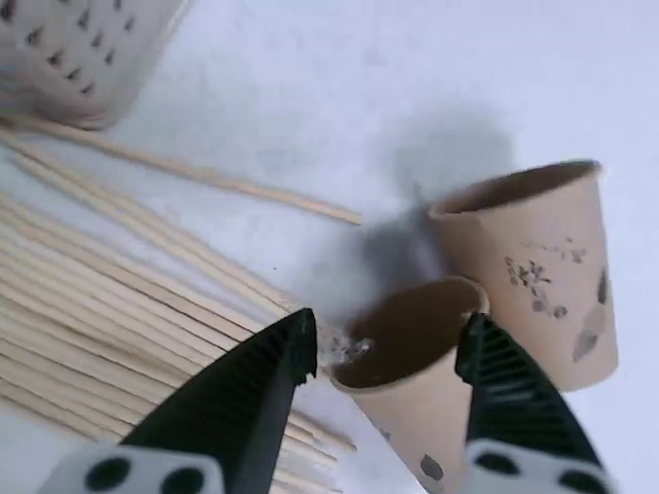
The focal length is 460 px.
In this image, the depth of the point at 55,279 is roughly 0.207 metres.
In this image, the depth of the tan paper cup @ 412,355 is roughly 0.230 metres.
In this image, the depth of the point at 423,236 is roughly 0.240 metres.
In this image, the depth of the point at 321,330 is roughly 0.230 metres.
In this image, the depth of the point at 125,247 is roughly 0.214 metres.
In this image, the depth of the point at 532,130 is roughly 0.251 metres.
